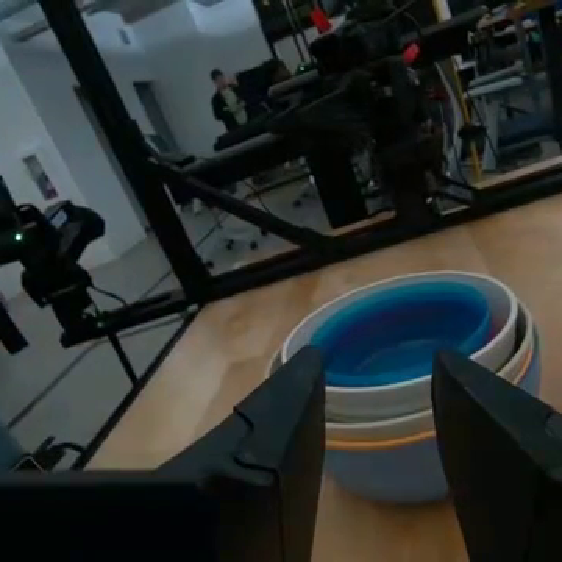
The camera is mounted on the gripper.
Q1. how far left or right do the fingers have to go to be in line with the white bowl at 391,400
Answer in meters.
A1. Right: 0.025 m.

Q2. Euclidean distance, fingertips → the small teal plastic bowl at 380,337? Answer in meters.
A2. 0.280 m.

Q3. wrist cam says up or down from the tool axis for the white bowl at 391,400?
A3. Down.

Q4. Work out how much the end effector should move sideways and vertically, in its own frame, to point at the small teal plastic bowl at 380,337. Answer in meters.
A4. Right: 0.034 m, down: 0.119 m.

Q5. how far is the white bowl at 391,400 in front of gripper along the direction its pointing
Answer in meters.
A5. 0.130 m.

